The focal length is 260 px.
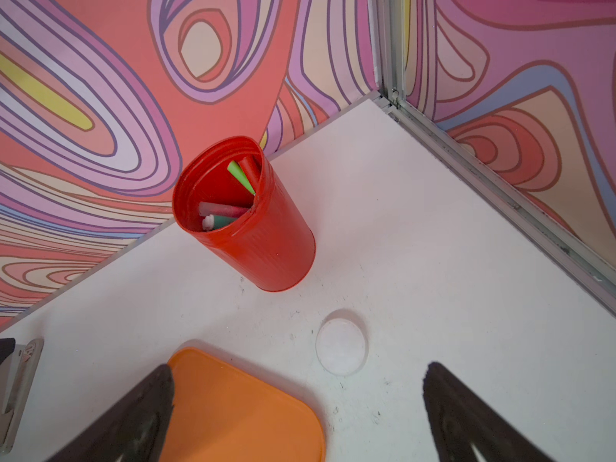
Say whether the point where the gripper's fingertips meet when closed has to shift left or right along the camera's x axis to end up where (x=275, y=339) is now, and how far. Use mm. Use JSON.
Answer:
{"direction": "left", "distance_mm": 38}

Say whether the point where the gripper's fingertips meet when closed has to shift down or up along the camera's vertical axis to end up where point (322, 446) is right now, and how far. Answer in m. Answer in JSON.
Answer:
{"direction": "down", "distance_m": 0.140}

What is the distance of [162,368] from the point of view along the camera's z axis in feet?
0.296

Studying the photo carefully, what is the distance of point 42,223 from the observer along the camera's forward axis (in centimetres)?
42.9

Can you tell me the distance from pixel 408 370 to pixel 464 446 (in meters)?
0.200

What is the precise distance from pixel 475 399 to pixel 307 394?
0.784ft

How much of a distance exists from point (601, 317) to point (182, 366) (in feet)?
1.461

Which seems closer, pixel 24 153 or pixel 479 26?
pixel 479 26

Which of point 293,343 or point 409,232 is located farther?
point 409,232

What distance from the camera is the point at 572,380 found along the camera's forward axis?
0.222 meters

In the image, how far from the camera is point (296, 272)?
32.2 cm

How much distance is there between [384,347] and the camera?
27.6 centimetres

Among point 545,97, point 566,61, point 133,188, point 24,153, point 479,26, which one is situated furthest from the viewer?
point 133,188

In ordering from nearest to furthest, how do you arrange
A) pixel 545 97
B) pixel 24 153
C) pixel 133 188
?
pixel 545 97
pixel 24 153
pixel 133 188

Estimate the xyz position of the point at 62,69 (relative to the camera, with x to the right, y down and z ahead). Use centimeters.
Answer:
(-31.0, -19.0, 31.6)

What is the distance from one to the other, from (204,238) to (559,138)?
35.9 centimetres

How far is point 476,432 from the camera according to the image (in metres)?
0.069

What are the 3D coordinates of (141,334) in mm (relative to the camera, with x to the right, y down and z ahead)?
(-252, 146, 384)

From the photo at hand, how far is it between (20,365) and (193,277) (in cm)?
32.5

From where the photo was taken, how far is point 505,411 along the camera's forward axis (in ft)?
0.739

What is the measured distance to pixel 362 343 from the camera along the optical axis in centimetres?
27.5

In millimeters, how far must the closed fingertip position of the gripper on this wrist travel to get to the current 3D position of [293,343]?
225

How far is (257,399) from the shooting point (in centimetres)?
28.7

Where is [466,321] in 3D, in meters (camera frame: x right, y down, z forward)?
(0.158, 0.085, 0.265)

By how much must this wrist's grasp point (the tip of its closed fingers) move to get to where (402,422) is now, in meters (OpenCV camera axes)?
(0.089, 0.115, 0.147)

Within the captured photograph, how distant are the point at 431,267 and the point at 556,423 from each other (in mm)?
148

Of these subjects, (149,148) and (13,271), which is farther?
(13,271)
